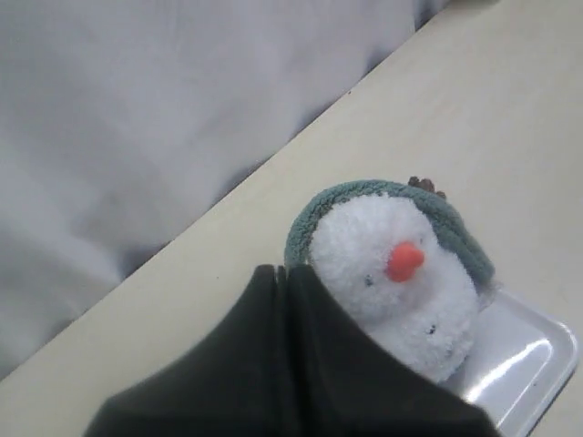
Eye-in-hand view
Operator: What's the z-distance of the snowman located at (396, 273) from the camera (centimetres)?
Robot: 33.2
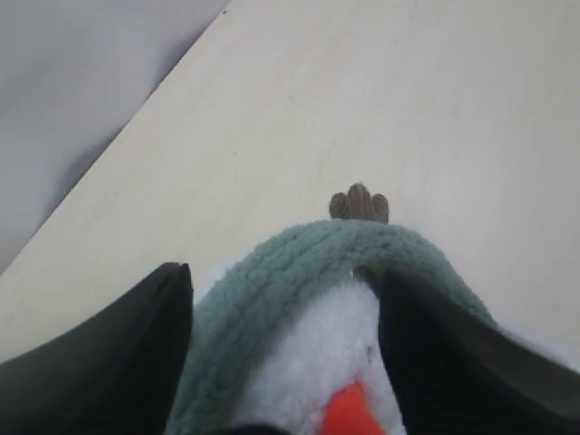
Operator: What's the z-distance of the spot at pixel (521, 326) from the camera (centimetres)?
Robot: 30.9
